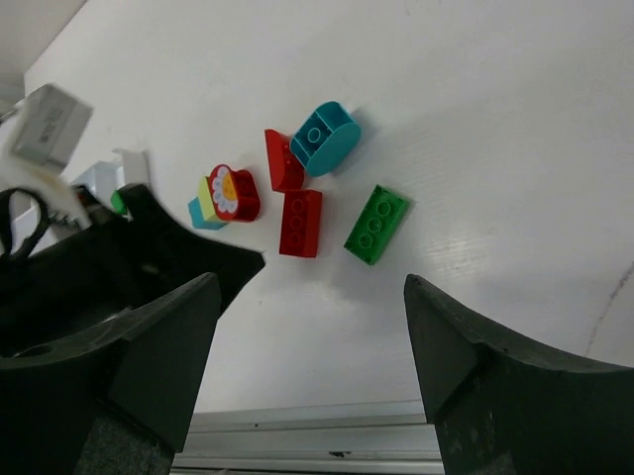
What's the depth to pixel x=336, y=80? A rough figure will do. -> 0.38 meters.
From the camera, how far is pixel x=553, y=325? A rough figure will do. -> 0.27 meters.
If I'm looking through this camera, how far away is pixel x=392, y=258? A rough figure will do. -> 0.34 meters.
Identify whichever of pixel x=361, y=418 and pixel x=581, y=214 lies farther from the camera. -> Pixel x=361, y=418.
